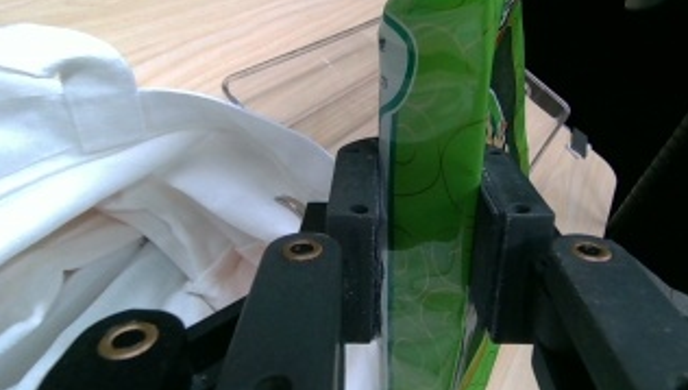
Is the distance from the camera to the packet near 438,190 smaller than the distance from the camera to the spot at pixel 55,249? yes
